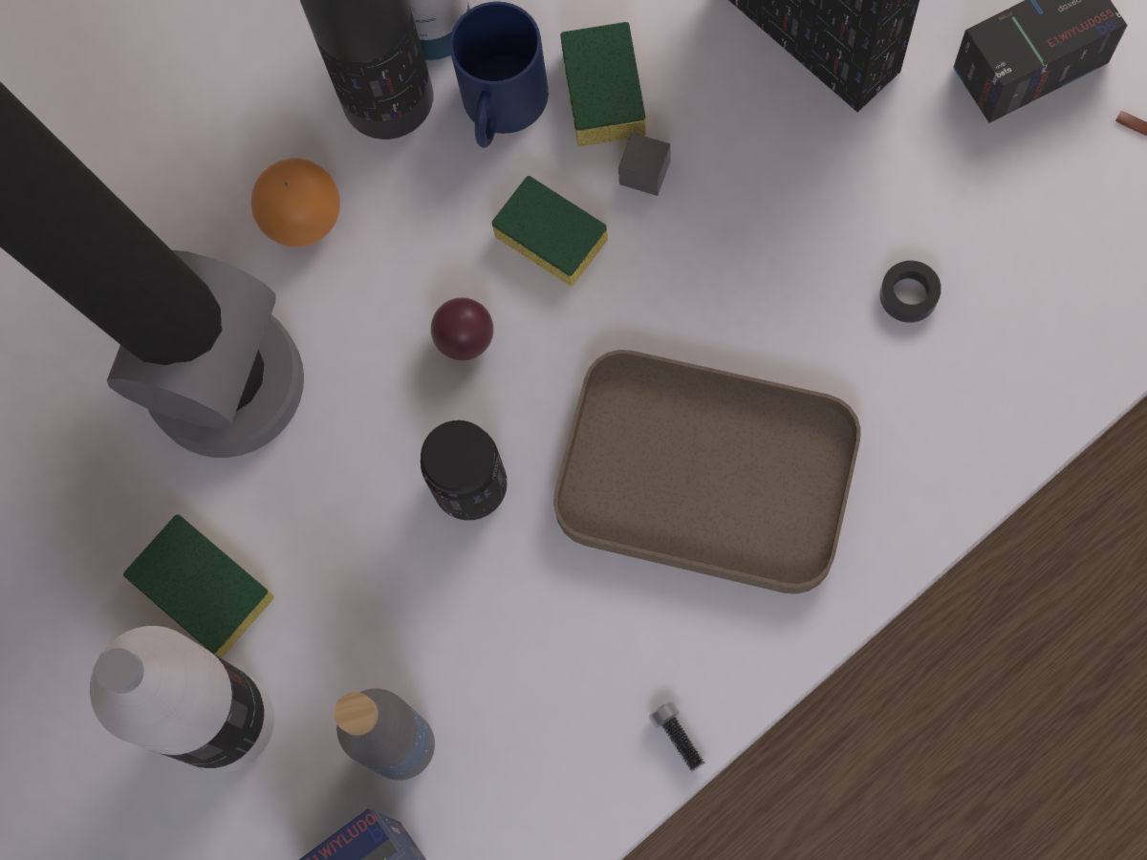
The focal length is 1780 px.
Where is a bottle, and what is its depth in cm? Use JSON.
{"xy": [180, 700], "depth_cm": 129.2}
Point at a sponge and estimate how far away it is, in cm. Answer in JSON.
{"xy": [603, 83], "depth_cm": 164.2}
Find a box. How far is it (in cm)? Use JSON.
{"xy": [1035, 51], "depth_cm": 159.2}
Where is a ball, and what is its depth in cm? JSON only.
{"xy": [462, 329], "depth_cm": 156.8}
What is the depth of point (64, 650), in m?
1.56
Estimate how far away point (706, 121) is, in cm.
167.1
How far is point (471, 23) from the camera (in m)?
1.62
